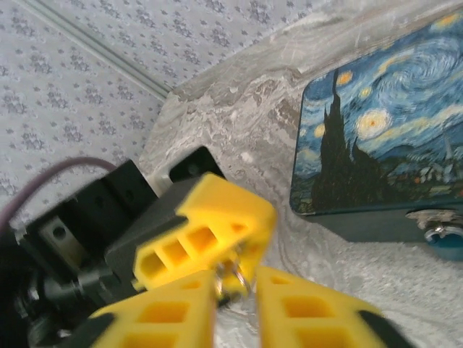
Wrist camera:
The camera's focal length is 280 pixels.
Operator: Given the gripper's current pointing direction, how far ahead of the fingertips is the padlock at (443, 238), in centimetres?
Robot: It's 6.5 centimetres.
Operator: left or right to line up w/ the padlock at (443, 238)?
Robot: For the padlock at (443, 238), it's right.
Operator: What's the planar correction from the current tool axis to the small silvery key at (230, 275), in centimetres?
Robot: You'd move 0.2 centimetres left and 2.1 centimetres down.
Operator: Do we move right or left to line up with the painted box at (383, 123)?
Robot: Right, as far as I can tell.
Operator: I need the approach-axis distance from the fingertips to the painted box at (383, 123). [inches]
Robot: 4.2 inches forward.
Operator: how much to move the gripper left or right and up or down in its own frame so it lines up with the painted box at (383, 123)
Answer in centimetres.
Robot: It's 9.6 centimetres right and 2.5 centimetres up in the gripper's frame.
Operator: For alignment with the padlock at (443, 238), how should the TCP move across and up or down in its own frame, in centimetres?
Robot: In gripper coordinates, pointing the fingers straight at the padlock at (443, 238) calls for a shift of 12.5 centimetres right and 3.4 centimetres down.
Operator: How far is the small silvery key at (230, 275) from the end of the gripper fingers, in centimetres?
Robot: About 3.1 centimetres straight-line.
